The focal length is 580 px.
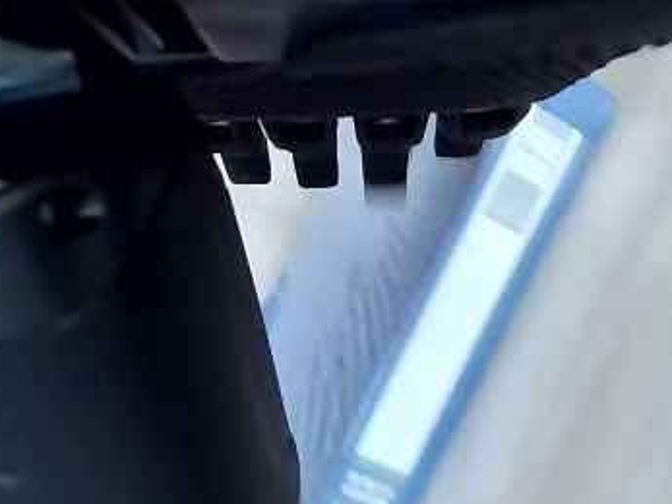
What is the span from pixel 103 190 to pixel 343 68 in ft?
0.091

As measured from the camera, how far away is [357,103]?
71 millimetres

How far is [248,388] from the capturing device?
0.227 ft

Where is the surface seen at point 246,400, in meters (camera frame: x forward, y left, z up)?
(0.068, 0.010, -0.017)

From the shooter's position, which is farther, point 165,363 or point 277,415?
point 277,415

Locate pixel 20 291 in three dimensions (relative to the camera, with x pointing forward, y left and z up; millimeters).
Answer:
(48, 26, -3)

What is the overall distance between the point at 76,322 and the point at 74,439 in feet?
0.036

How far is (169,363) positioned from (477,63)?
45mm

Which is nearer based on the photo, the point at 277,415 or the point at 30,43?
the point at 30,43

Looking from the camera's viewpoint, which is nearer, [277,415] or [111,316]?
[111,316]

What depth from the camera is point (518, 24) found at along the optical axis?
0.180 feet

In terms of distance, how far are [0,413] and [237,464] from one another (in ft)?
0.082

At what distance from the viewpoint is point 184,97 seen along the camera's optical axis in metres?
0.064

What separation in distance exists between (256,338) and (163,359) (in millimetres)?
19

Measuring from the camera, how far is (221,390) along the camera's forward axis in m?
0.063

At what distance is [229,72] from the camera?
6.1cm

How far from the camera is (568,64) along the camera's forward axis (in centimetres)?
6.5

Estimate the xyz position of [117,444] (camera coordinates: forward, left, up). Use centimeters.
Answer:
(5.3, 2.0, -1.8)

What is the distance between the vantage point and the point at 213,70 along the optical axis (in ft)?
0.198

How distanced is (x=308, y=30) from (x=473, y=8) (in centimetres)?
1.5

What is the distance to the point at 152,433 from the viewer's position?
55mm
